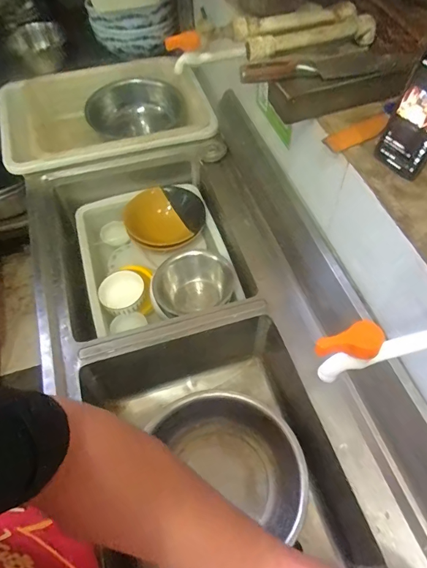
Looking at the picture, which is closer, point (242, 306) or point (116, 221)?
point (242, 306)

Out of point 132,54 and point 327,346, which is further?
point 132,54

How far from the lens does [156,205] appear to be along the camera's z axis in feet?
3.476

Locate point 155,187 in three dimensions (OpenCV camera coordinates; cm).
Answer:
(-16.6, -27.8, 114.6)

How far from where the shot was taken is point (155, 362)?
0.835 m

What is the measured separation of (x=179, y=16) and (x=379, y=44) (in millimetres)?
701

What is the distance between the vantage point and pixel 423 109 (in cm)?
52.5

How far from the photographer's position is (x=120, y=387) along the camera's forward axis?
0.858 meters

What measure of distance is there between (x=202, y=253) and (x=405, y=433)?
1.881ft

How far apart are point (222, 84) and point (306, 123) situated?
0.520 meters

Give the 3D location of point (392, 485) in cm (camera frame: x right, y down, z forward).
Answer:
(29.1, 32.8, 60.4)

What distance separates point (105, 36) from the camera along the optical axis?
4.184 ft

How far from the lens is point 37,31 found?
1.351m

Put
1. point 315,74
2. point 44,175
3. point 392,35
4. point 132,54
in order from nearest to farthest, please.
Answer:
point 315,74, point 392,35, point 44,175, point 132,54

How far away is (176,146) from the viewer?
1.129 metres

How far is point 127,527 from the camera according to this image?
330 millimetres

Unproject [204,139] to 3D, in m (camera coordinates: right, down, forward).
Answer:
(-0.025, -0.408, 1.125)

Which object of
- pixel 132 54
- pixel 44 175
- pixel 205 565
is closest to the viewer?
pixel 205 565

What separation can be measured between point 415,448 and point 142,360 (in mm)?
528

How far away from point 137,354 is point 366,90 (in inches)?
25.21

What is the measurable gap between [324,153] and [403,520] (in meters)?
0.609

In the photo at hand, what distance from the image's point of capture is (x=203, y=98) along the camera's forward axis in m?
1.215

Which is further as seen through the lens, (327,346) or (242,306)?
(242,306)
